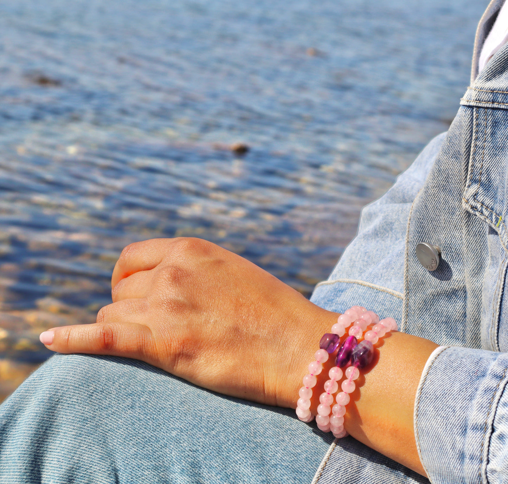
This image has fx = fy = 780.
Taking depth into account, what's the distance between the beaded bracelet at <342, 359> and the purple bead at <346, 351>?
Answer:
about 0.5 cm
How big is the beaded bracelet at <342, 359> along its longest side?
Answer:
about 6.3 cm
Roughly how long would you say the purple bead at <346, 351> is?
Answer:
about 1.7 cm
